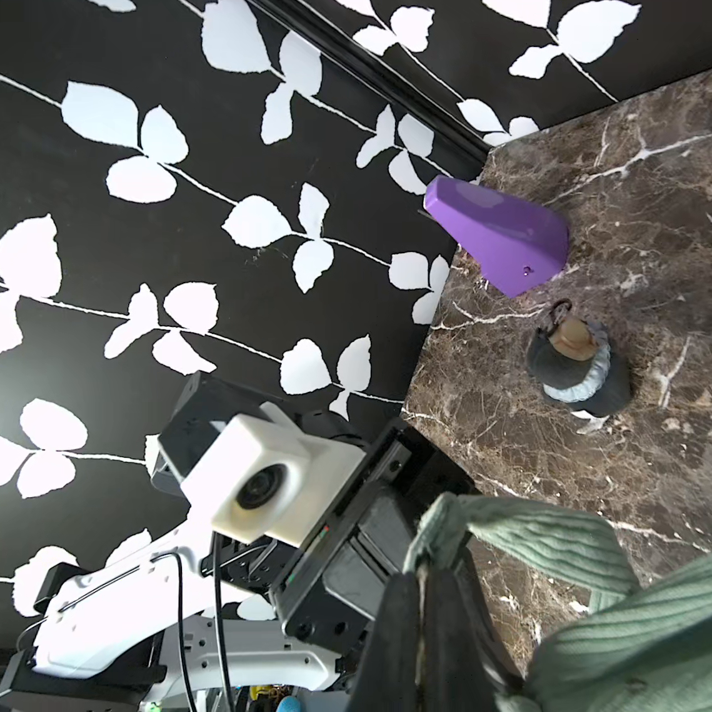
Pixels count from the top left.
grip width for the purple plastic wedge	100 mm
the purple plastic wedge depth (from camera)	542 mm
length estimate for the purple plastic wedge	170 mm
